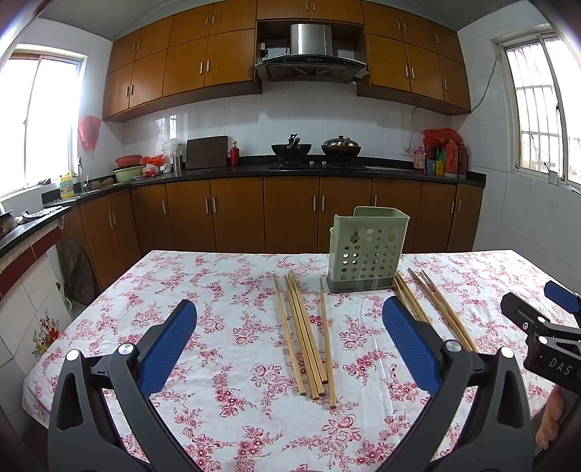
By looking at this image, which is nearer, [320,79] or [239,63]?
[239,63]

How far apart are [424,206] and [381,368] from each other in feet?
5.141

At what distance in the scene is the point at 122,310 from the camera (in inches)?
11.14

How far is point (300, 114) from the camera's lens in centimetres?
174.0

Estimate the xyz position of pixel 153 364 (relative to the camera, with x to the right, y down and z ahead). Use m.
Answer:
(-0.052, 0.049, 0.063)

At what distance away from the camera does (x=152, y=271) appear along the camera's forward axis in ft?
1.368

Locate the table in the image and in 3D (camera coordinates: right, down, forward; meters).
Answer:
[218,289], at (-0.126, 0.096, 0.378)

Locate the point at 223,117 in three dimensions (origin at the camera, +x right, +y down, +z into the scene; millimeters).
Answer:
(-592, -1067, 1751)

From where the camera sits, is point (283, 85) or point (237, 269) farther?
point (283, 85)

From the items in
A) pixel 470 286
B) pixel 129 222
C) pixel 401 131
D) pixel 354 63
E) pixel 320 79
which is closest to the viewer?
pixel 470 286

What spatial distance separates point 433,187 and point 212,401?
1.753 m

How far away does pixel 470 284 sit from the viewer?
1.170 ft

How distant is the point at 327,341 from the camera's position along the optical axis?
0.858ft

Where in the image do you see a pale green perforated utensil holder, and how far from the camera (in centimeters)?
[365,251], 34.6 centimeters

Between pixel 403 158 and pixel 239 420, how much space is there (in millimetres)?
2210

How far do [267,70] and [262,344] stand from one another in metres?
1.804

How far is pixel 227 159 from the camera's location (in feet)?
5.999

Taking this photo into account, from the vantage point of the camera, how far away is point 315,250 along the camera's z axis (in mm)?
1574

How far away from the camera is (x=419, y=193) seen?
1415mm
